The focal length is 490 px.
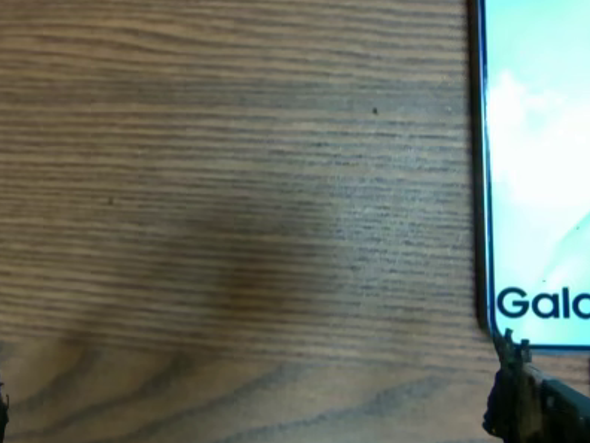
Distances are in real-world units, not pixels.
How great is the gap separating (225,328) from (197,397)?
24 millimetres

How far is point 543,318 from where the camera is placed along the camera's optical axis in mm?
151

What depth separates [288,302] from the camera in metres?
0.155

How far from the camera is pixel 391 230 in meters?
0.157

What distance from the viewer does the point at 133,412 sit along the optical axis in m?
0.152

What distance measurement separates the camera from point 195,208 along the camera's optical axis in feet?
0.513

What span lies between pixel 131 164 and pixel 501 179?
0.116m

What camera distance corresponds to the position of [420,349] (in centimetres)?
15.4

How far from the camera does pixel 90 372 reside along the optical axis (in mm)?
153

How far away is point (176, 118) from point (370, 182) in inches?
2.62

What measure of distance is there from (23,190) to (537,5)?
175mm

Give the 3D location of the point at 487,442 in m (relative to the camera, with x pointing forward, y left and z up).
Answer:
(0.153, -0.058, -0.067)

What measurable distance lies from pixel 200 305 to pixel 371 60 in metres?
0.096

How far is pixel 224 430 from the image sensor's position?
0.152 meters

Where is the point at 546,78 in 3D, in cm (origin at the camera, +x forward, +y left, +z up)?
(15.5, -7.5, 4.3)

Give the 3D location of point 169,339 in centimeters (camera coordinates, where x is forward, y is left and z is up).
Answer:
(15.4, 4.1, -3.8)

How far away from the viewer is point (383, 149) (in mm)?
158

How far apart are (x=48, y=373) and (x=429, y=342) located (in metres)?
0.124
